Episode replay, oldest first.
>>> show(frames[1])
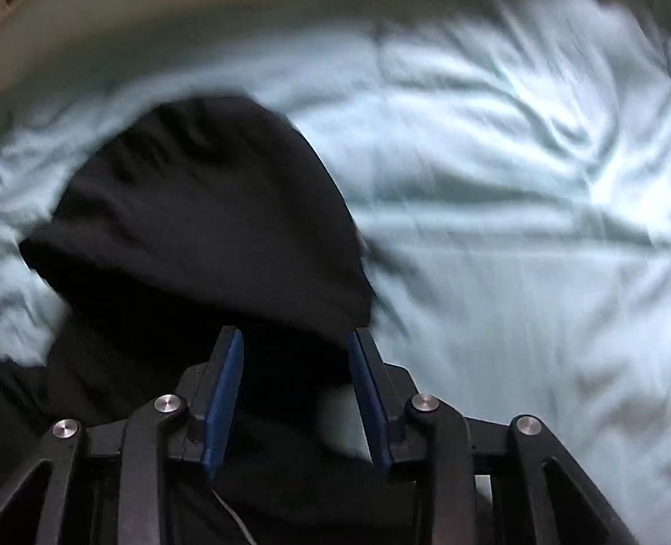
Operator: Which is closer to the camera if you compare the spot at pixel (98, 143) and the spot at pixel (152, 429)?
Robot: The spot at pixel (152, 429) is the nearer one.
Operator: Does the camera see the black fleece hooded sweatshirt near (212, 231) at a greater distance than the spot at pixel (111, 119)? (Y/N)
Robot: N
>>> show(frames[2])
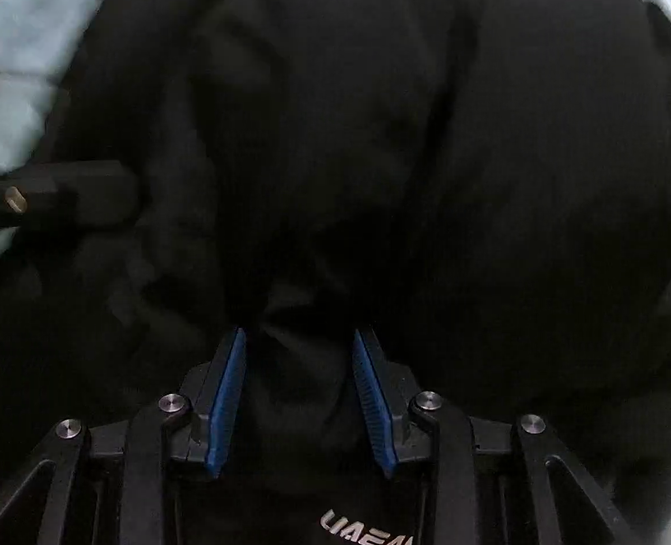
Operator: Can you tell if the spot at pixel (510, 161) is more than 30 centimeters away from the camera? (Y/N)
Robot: N
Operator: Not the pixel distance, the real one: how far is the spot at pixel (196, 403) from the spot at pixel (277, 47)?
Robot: Straight line: 12.7 centimeters.
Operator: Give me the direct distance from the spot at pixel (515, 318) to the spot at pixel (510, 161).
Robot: Just about 5.7 centimeters.
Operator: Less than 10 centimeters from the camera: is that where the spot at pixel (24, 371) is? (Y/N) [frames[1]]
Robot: N
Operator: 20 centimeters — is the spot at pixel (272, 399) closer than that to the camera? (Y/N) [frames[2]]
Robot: Y
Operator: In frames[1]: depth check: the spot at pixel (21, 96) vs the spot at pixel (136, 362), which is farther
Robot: The spot at pixel (21, 96) is the more distant one.
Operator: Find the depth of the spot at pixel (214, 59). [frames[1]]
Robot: That's 33.0 centimeters.
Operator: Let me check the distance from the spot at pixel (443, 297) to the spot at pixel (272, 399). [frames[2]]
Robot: Approximately 7.3 centimeters.
